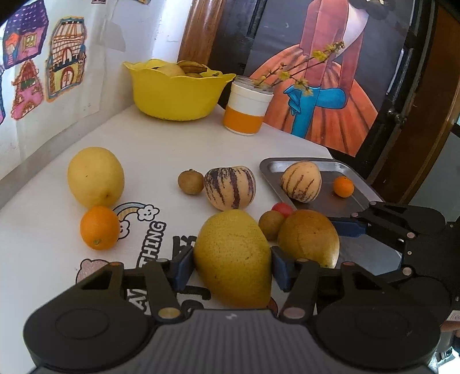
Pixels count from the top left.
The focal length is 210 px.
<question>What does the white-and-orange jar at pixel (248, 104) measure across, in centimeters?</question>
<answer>7.3 cm</answer>
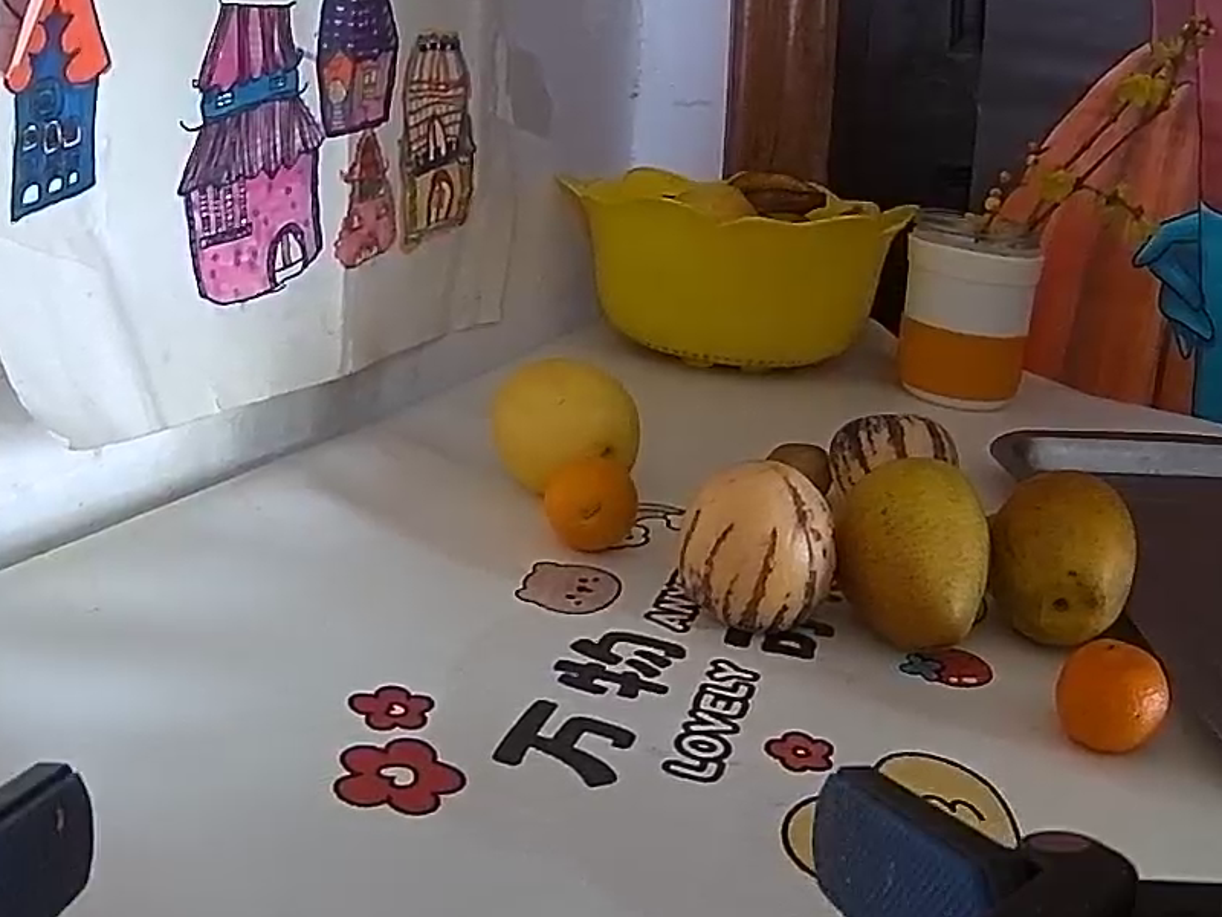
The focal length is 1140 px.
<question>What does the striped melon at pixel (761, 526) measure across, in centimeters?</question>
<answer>4.7 cm</answer>
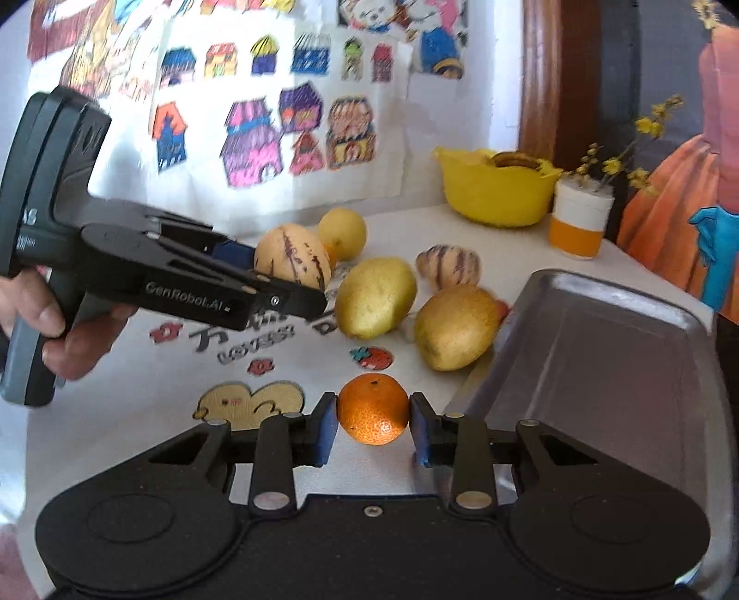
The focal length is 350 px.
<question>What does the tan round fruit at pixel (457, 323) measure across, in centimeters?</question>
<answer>6.0 cm</answer>
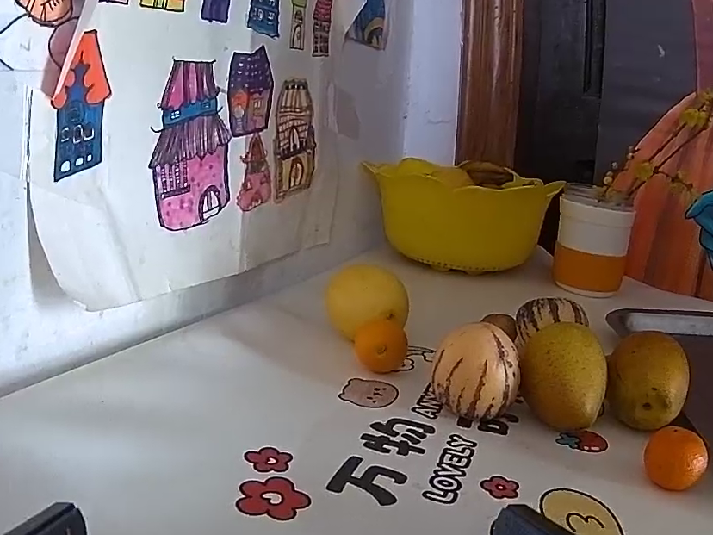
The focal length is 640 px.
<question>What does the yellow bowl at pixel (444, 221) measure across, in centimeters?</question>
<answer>10.4 cm</answer>
